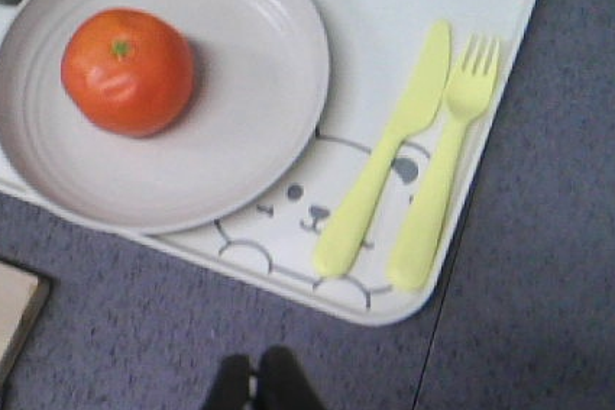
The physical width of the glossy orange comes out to 3 in.
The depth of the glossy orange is 15 in.
